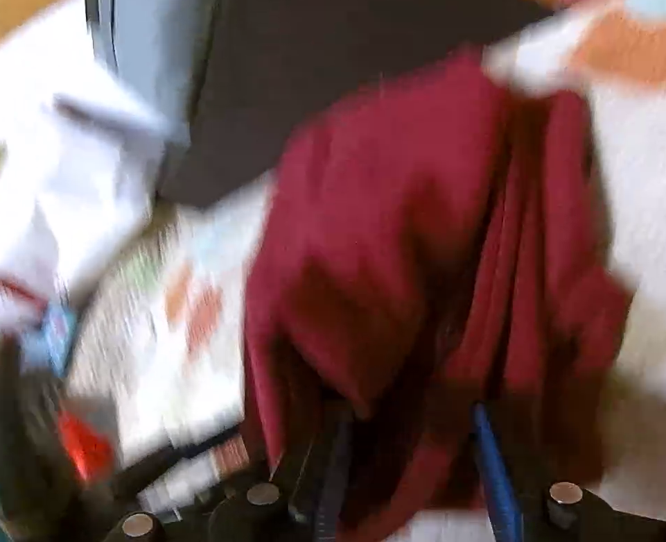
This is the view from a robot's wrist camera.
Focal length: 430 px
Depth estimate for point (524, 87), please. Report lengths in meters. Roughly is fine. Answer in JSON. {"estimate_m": 0.23}
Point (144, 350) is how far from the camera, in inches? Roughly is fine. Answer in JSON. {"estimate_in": 22}
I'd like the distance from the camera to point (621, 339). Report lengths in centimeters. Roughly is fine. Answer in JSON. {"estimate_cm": 12}
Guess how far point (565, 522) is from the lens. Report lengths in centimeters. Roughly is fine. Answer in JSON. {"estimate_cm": 6}
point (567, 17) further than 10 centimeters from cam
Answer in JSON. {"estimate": true}
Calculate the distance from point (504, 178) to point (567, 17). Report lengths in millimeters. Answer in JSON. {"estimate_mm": 201}
